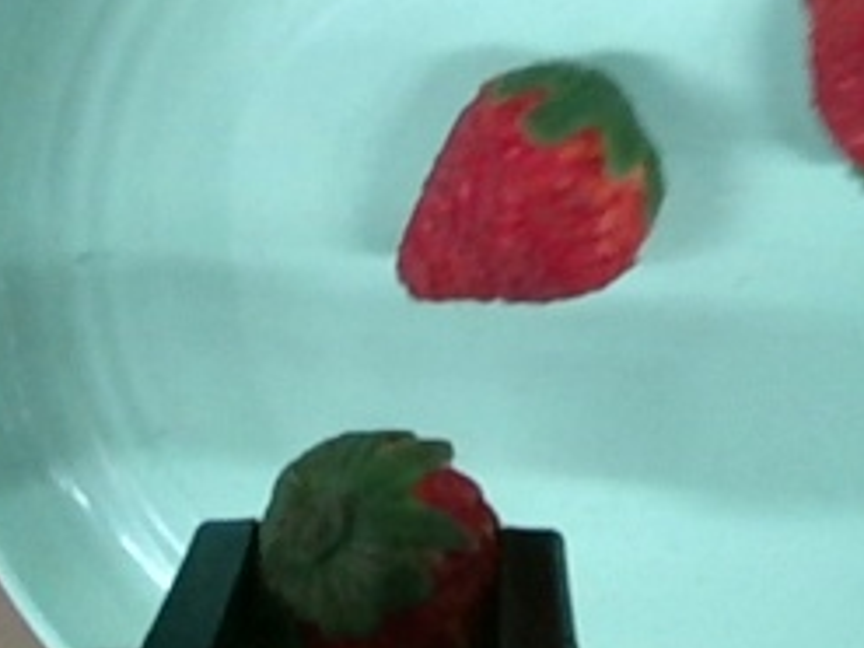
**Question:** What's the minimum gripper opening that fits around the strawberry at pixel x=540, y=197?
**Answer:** 3.1 centimeters

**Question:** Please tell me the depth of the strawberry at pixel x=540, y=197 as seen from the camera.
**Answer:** 17.4 centimeters

